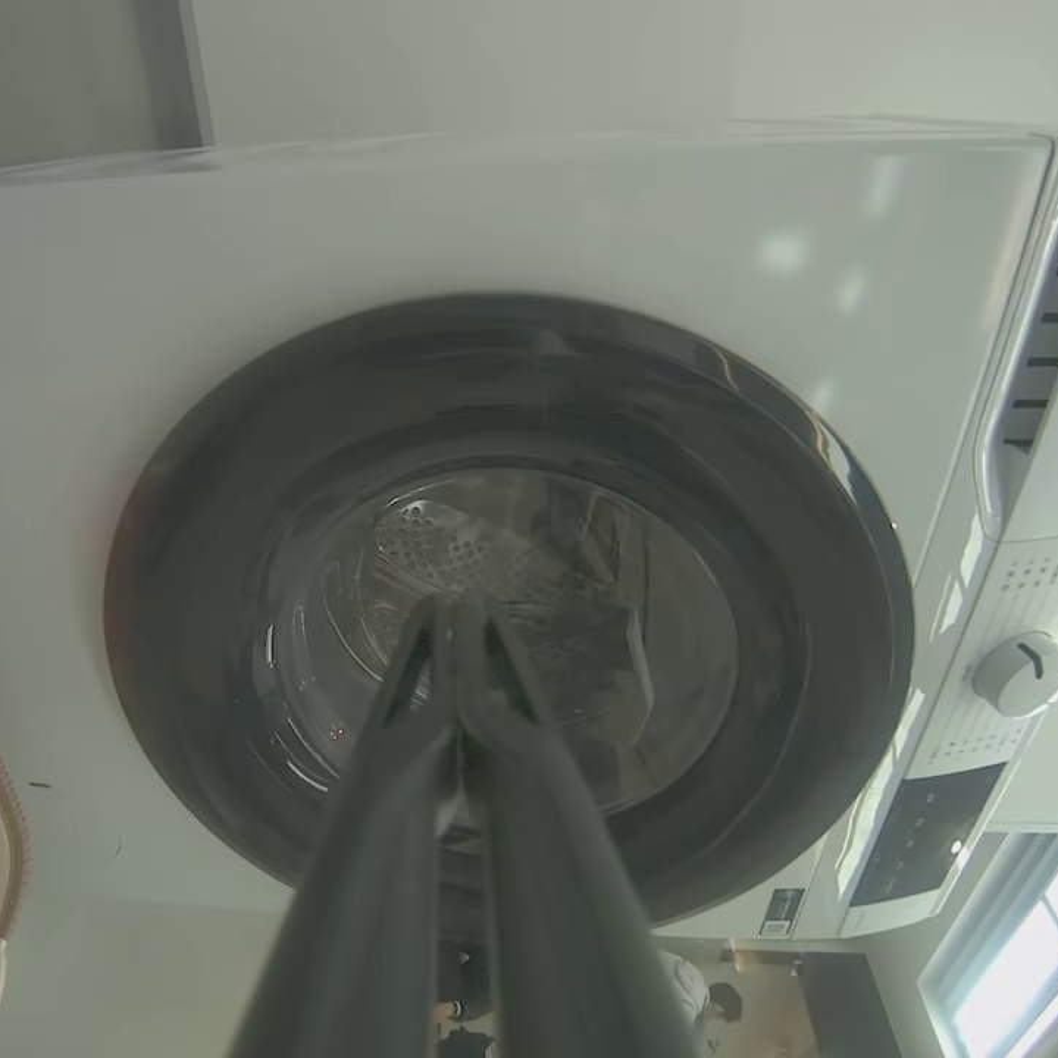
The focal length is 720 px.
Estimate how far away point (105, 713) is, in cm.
54.4
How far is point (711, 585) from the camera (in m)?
0.429
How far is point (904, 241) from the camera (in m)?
0.321
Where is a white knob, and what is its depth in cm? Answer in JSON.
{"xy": [1027, 670], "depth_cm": 45.9}
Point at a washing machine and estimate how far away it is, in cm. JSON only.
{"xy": [726, 387], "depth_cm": 33.4}
